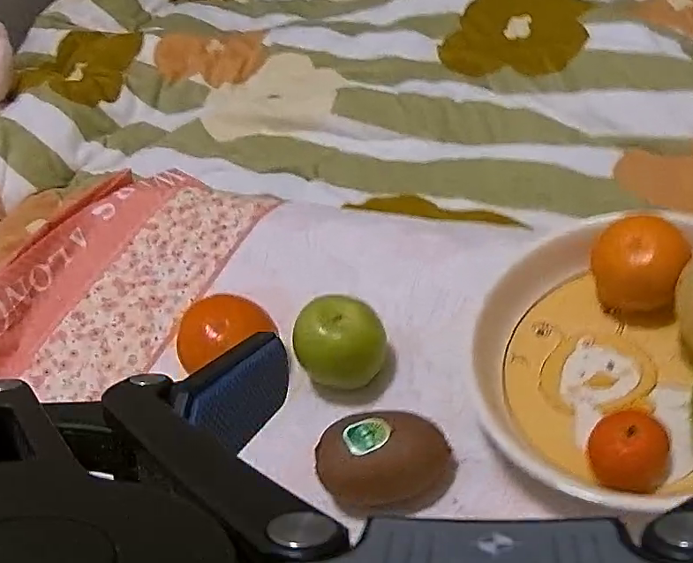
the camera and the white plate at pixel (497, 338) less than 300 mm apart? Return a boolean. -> false
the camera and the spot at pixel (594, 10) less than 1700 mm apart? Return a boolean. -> true
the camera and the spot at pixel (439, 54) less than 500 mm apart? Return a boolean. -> false
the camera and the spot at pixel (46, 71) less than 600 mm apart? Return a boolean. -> false
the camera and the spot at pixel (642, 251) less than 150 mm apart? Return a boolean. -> false
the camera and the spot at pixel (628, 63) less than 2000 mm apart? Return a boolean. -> true
